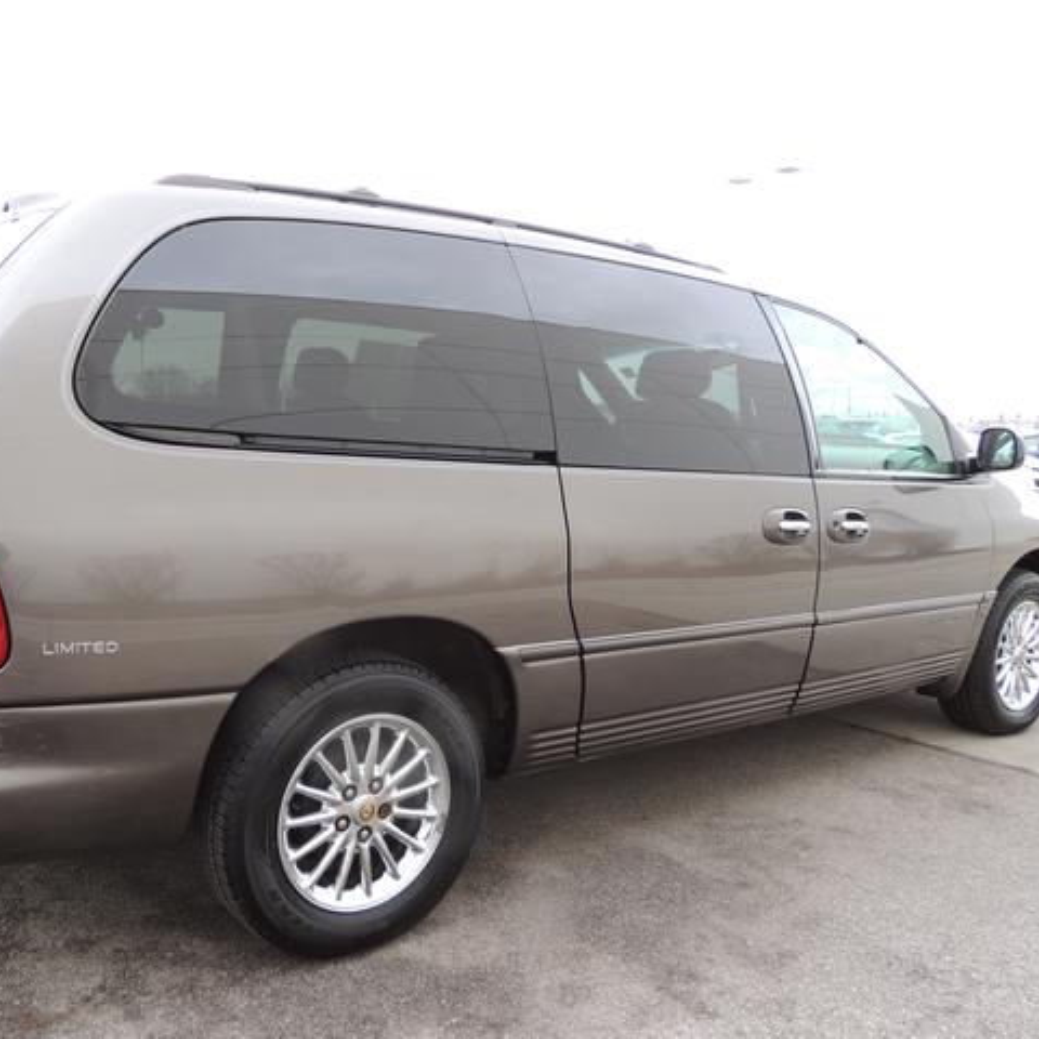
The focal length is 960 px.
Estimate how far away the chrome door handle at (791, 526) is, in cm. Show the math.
Edges: (763, 526), (814, 526)
Real span: about 14.7 cm
Span in the image = 814 - 763 = 51 px
Distance = focal length * real span / span in the image = 960 * 14.7 / 51 = 276.7 cm
